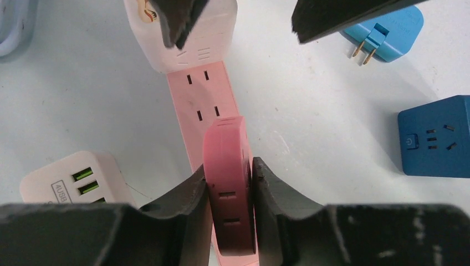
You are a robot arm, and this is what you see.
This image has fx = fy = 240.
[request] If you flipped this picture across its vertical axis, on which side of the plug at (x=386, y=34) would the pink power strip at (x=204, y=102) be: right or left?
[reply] right
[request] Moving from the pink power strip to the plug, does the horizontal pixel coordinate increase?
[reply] yes
